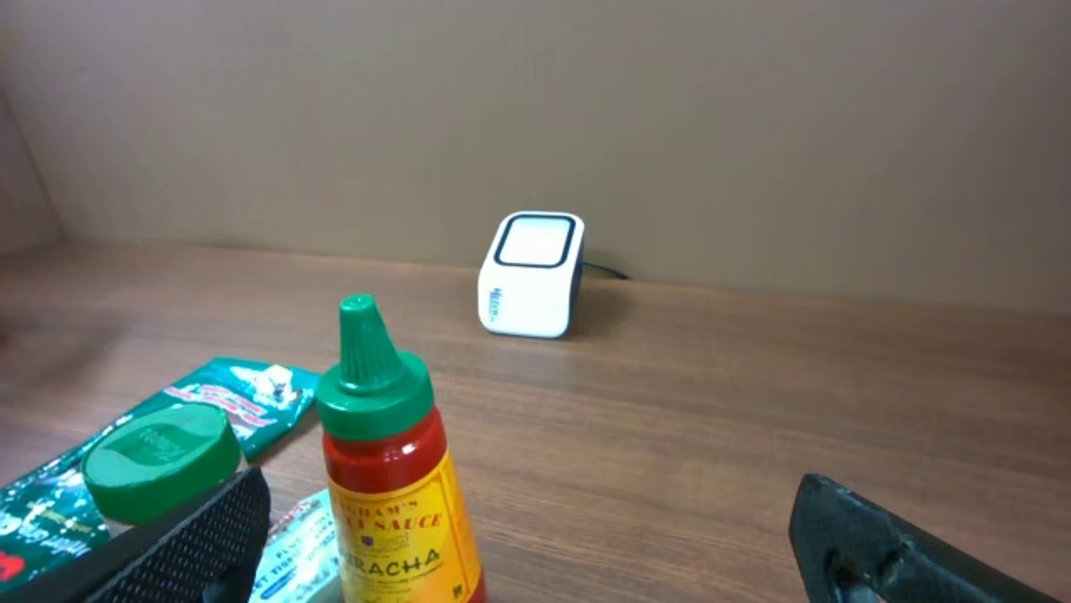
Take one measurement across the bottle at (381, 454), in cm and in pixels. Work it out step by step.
True size ≈ 4.2 cm
Edge pixels: (326, 462), (445, 445)
Size in the image = sqrt((445 - 326)^2 + (462 - 445)^2) = 120 px
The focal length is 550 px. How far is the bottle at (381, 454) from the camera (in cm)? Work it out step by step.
Depth = focal length * true size / size in the image = 550 * 4.2 / 120 = 19.2 cm
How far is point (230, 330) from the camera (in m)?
0.568
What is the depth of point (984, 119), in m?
0.481
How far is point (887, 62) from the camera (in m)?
0.483
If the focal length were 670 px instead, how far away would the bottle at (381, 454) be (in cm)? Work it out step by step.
Depth = focal length * true size / size in the image = 670 * 4.2 / 120 = 23.4 cm
